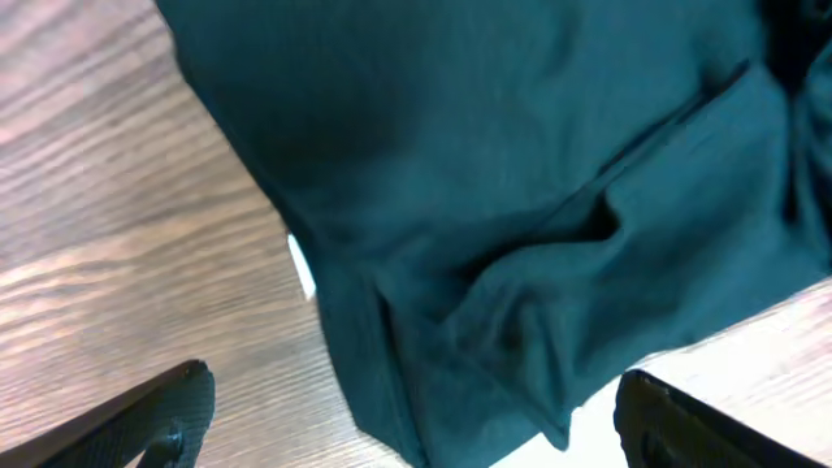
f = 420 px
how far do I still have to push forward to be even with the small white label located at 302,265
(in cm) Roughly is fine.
The remaining forward travel before the fingers are even with the small white label located at 302,265 is 8 cm.
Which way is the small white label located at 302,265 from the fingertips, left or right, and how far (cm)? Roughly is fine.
To be in line with the small white label located at 302,265, the fingertips should slide 5 cm to the left.
